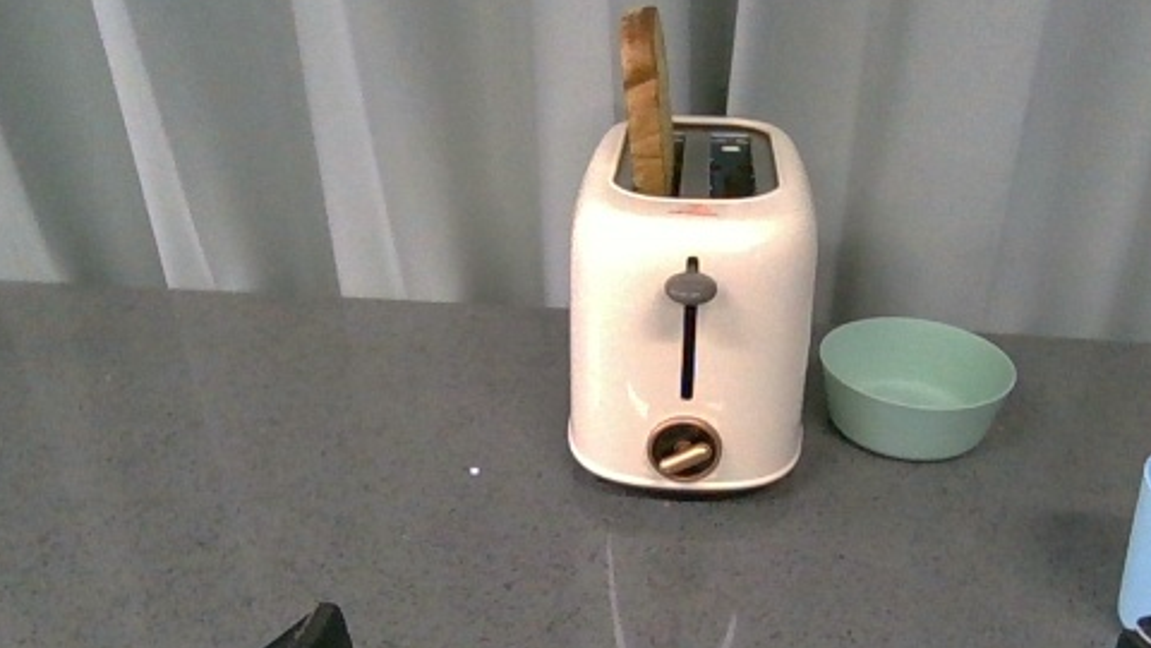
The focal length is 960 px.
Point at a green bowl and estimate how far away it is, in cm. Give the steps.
Location: (919, 387)
Edge pixels: (826, 388), (1013, 388)
Size in pixels = 1013 − 826 = 187 px
True size ≈ 11.7 cm
Distance = focal length × true size / size in pixels = 960 × 11.7 / 187 = 60.1 cm
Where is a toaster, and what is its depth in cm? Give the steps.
Location: (696, 279)
Edge pixels: (571, 303), (810, 306)
Size in pixels = √((810 − 571)² + (306 − 303)²) = 239 px
True size ≈ 12.2 cm
Distance = focal length × true size / size in pixels = 960 × 12.2 / 239 = 49.0 cm
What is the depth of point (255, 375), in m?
0.678
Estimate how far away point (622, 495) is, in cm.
55.2
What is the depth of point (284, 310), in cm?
77.6
